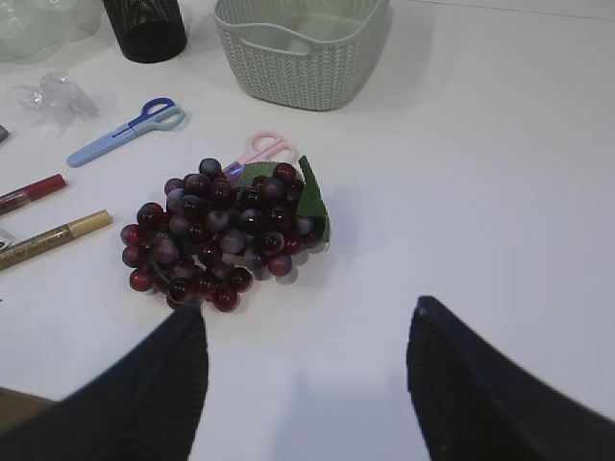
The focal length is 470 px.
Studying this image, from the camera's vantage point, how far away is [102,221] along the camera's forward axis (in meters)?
0.409

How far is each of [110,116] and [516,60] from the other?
17.96 inches

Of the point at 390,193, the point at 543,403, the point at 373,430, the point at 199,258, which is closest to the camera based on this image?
the point at 543,403

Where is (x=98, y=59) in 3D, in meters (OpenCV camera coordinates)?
(-0.251, -0.183, 0.568)

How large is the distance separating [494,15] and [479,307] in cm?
41.6

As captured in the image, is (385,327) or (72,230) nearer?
(385,327)

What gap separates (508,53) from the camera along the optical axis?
1.818 feet

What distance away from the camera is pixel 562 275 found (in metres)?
0.375

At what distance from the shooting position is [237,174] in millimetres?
441

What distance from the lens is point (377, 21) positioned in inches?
18.37

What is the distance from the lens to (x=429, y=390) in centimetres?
10.3

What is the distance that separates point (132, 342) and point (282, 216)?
0.145 meters

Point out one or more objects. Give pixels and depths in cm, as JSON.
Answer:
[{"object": "grape", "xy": [223, 233], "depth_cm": 34.3}]

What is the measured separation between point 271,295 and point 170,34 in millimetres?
351

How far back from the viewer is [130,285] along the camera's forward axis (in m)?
0.358

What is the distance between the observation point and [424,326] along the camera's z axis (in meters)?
0.105

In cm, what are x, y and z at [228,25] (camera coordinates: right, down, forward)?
(-7.5, -17.2, 43.7)

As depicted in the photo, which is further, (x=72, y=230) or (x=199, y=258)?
(x=72, y=230)
